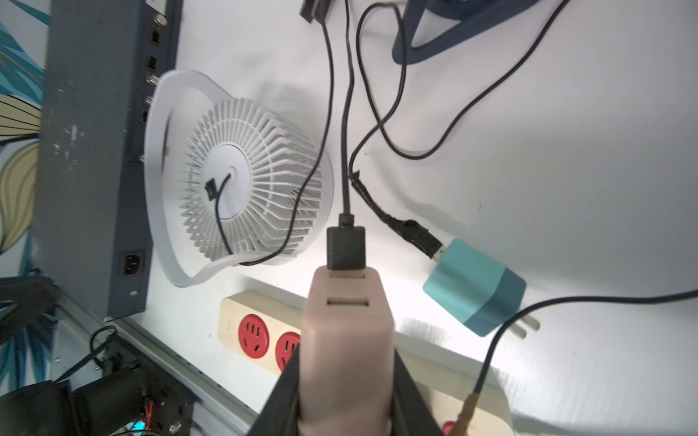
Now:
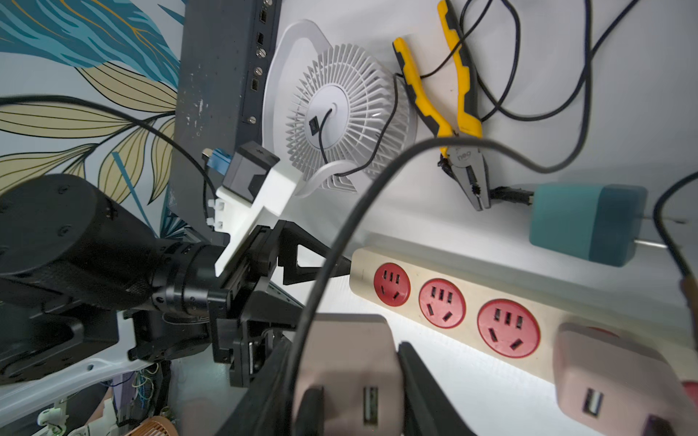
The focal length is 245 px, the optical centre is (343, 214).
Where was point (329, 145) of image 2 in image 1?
[231, 215]
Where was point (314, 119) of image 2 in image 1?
[211, 181]
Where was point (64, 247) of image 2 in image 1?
moved
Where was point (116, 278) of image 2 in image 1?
moved
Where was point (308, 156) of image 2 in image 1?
[206, 224]
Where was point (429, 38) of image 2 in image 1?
[342, 95]
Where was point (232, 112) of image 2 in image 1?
[115, 148]
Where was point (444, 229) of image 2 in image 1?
hidden
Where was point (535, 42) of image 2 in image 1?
[439, 119]
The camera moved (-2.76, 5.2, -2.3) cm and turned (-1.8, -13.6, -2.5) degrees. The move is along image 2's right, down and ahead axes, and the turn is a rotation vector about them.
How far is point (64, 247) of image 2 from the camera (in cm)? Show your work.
In image 1: it moved, so can't triangulate
Estimated depth ~ 12.6 cm
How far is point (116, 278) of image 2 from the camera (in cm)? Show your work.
In image 1: it moved, so can't triangulate
Estimated depth ~ 16.0 cm
